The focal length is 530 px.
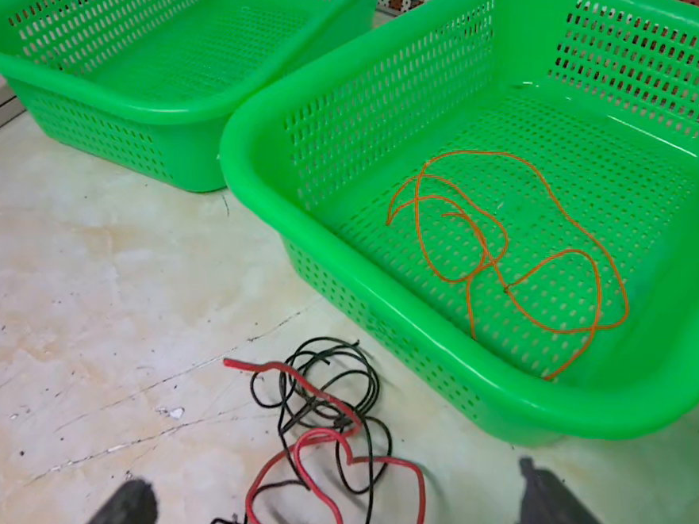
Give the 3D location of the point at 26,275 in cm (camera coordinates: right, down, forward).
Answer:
(-21.9, 0.8, 35.3)

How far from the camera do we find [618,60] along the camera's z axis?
453mm

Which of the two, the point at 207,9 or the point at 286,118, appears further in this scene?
the point at 207,9

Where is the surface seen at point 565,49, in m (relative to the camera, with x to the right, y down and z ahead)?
(0.196, -0.182, 0.480)

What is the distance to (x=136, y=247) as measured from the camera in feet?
1.222

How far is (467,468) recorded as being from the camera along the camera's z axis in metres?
0.285

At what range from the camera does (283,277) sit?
358mm

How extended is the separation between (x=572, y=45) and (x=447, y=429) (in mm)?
351

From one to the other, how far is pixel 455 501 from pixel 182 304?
0.633 ft

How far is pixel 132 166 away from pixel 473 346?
1.024ft

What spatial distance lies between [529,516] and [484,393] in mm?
115

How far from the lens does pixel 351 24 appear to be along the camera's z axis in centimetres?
47.1

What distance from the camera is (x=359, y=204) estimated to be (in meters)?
0.402

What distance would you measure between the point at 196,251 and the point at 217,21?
1.090 ft

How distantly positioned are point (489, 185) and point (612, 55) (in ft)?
0.541

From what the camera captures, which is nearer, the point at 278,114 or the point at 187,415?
the point at 187,415

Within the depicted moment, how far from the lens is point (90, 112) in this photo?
36.5cm

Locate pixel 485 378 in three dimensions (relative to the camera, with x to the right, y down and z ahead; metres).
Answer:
(0.051, 0.040, 0.207)

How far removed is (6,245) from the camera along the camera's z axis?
0.370 m

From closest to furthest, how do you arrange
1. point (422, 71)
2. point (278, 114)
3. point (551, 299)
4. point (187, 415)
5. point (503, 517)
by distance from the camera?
point (503, 517), point (187, 415), point (278, 114), point (551, 299), point (422, 71)

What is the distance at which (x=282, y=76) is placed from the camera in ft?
1.184

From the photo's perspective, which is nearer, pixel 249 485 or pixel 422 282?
pixel 249 485

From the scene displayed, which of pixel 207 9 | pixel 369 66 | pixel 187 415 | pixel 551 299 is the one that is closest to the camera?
pixel 187 415
